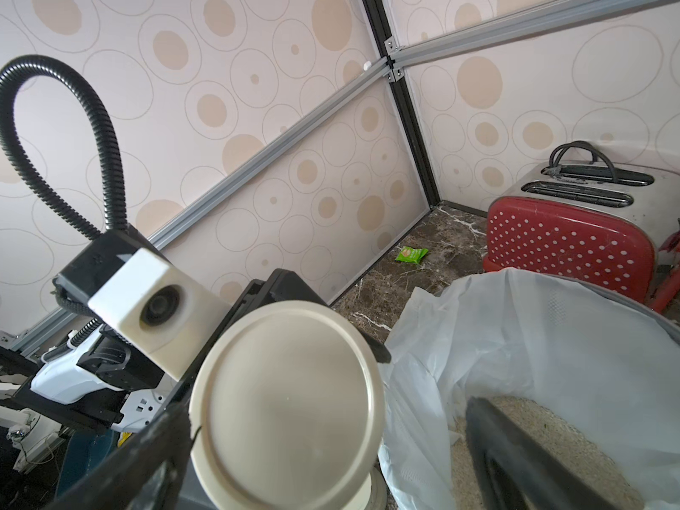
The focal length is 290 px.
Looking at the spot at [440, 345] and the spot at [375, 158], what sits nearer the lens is the spot at [440, 345].
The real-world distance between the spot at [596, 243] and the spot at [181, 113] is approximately 75.4 cm.
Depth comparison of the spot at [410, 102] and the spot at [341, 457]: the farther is the spot at [410, 102].
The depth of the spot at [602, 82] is 46.7 cm.
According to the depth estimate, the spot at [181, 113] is 55.8 cm from the camera.
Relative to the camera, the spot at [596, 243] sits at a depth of 44.5 cm.
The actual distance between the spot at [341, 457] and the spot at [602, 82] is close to 63.5 cm.
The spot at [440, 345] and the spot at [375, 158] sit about 61.2 cm from each other.
